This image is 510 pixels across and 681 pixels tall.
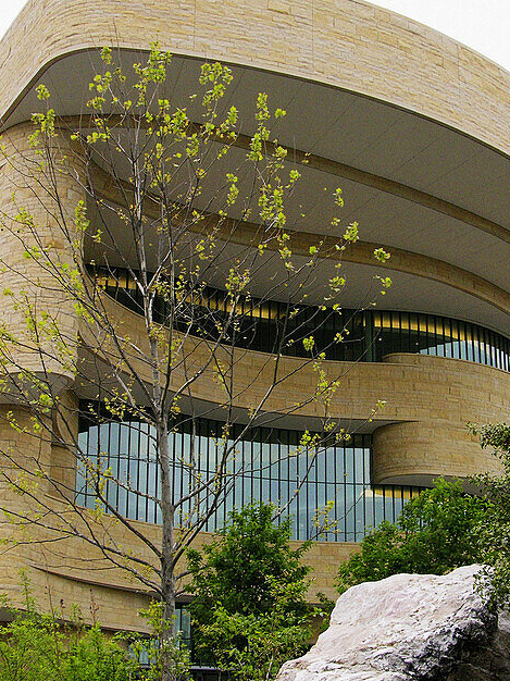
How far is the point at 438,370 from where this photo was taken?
3421cm

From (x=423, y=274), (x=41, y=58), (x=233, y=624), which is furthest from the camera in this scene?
(x=423, y=274)

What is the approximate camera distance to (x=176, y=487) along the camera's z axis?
2952 cm

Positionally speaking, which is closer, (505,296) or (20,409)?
(20,409)

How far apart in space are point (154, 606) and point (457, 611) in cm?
455

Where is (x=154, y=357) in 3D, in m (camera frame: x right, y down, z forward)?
(-1.22, 0.21, 11.83)

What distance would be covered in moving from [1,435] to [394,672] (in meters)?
19.1

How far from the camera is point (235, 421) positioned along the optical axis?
32.1 metres

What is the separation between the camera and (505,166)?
85.9 feet

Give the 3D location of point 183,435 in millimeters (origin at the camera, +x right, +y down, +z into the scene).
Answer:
(-2440, 3250, 32909)

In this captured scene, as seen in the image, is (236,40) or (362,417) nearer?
(236,40)

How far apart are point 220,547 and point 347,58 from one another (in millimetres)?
13087

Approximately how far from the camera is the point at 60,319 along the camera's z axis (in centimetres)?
2369

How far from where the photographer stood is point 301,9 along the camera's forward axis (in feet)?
79.0

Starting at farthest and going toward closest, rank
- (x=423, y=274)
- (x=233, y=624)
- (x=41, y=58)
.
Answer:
(x=423, y=274), (x=41, y=58), (x=233, y=624)

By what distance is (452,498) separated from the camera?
80.0 feet

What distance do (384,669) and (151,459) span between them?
24.6m

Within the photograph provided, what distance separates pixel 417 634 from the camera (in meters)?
7.55

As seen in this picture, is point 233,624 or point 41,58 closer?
point 233,624

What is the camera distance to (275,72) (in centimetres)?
2289

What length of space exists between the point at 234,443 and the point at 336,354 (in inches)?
960

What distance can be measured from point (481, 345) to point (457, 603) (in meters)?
29.8

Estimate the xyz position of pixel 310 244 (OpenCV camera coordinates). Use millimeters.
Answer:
(1751, -3014, 30543)
